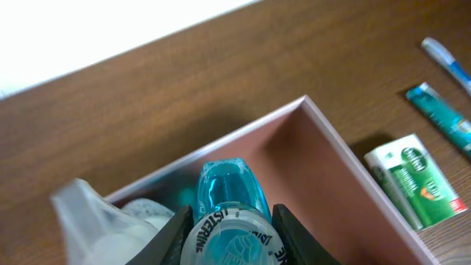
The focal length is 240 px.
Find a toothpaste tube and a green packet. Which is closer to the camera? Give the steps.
Toothpaste tube: at (450, 121), depth ≈ 28.2 cm
Green packet: at (411, 179), depth ≈ 24.3 cm
Depths: 24.3 < 28.2
Closer: green packet
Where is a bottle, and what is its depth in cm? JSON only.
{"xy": [232, 236], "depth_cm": 6.4}
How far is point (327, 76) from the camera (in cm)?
32.6
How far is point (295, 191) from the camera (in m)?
0.265
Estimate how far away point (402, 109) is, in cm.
30.7
